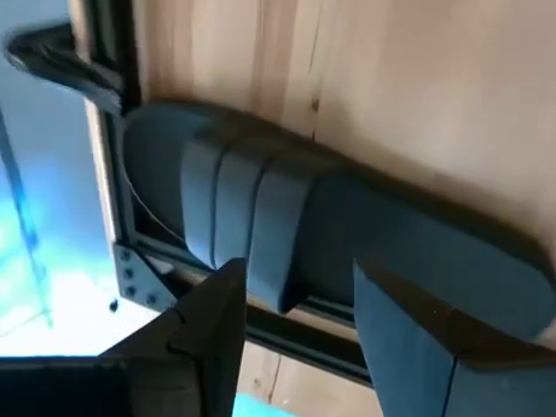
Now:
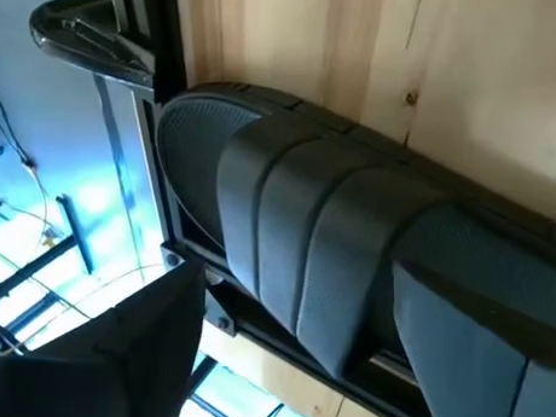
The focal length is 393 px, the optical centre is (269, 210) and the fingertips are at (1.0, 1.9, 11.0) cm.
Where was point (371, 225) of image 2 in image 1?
[296, 185]
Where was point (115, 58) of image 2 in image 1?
[85, 79]
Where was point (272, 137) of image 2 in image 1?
[222, 132]
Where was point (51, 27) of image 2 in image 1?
[26, 52]
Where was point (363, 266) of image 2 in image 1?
[292, 217]
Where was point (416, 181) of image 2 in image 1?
[321, 157]
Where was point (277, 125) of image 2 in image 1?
[225, 124]
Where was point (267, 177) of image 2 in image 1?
[221, 162]
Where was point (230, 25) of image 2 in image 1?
[180, 51]
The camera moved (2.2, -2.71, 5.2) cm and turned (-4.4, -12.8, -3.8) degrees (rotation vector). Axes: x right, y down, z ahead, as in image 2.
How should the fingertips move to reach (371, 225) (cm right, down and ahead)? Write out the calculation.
Same point in image 1: (296, 185)
Lens distortion: small
Corrected for the turn = (296, 185) rotated by (4.4, 12.8, 3.8) degrees = (390, 158)
Parallax in y = 158 − 225 = -67 px
Pixels from centre = 158 − 210 = -52 px
Depth = (focal length × move down − pixels from centre × move ahead) ÷ parallax = (393 × (-2.71) − (-52) × 5.2) ÷ (-67) = (-1065.03 − (-270.4)) ÷ (-67) = -794.63 ÷ (-67) = 11.9 cm
Right of the camera = (x − centre x) × depth ÷ focal length = (371 − 269) × 11.9 ÷ 393 = 3.1 cm
Down from the camera = (y − centre y) × depth ÷ focal length = (225 − 210) × 11.9 ÷ 393 = 0.5 cm
Offset = (right, down, depth) − fingertips = (3.1, 0.5, 11.9) − (1.0, 1.9, 11.0) = (2.1, -1.4, 0.9) cm
Would the fingertips close on that exact spot? maybe
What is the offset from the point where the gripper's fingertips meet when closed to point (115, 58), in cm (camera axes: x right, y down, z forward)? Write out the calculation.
Same point in image 1: (85, 79)
Lens distortion: small
Corrected for the turn = (85, 79) rotated by (4.4, 12.8, 3.8) degrees = (189, 47)
Parallax in x = 189 − 115 = 74 px
Pixels from centre = 189 − 269 = -80 px
Depth = (focal length × move right − pixels from centre × move ahead) ÷ parallax = (393 × 2.2 − (-80) × 5.2) ÷ 74 = (864.6 − (-416)) ÷ 74 = 1280.6 ÷ 74 = 17.3 cm
Right of the camera = (x − centre x) × depth ÷ focal length = (115 − 269) × 17.3 ÷ 393 = -6.8 cm
Down from the camera = (y − centre y) × depth ÷ focal length = (58 − 210) × 17.3 ÷ 393 = -6.7 cm
Offset = (right, down, depth) − fingertips = (-6.8, -6.7, 17.3) − (1.0, 1.9, 11.0) = (-7.8, -8.6, 6.3) cm
Would the fingertips close on that exact spot? no
